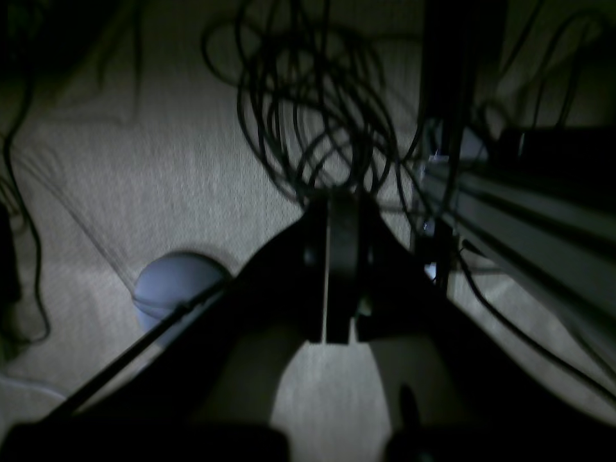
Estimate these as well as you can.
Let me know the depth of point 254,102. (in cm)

35.7 centimeters

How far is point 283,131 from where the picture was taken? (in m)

0.360 meters

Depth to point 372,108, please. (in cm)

33.7 centimeters

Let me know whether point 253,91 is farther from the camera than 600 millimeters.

Nope

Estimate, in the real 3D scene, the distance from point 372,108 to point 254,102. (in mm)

118 millimeters

